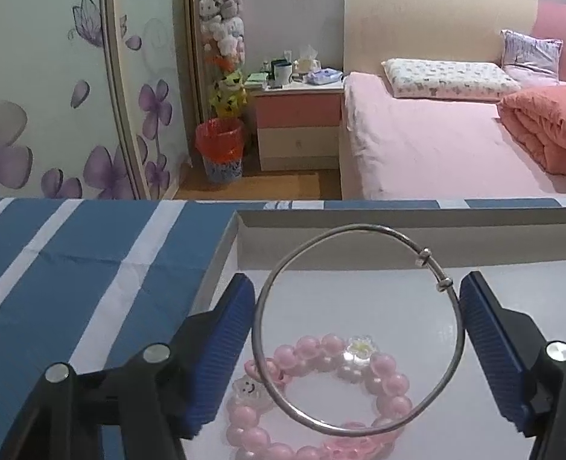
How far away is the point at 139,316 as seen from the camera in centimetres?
23.3

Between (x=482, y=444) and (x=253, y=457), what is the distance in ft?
0.349

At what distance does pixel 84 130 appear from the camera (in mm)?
1127

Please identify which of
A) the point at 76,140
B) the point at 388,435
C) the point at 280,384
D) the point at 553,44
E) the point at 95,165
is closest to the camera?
the point at 388,435

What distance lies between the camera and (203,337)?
0.091m

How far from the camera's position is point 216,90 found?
1912mm

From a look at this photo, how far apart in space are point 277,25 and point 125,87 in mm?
987

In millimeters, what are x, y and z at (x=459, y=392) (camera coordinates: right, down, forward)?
(86, 87, 163)

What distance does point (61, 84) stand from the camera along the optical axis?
967 mm

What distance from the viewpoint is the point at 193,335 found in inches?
3.60

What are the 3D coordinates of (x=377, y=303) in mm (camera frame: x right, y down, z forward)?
(57, 47, 224)

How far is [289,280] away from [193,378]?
6.81 inches

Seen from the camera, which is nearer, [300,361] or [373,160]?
[300,361]

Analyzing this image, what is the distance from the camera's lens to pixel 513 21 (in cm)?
155.6

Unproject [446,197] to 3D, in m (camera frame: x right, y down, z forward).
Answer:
(0.416, -0.078, 0.879)

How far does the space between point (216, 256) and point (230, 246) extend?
2.4 centimetres

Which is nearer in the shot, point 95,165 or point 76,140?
point 76,140

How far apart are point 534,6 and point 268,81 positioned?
1.632 meters

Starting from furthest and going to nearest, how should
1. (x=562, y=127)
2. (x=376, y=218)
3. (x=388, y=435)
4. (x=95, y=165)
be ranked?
(x=95, y=165)
(x=562, y=127)
(x=376, y=218)
(x=388, y=435)

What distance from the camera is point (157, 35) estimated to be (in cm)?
151.7

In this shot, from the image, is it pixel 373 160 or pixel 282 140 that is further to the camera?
pixel 282 140

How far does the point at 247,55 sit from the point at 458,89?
3.901 feet

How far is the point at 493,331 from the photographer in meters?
0.080
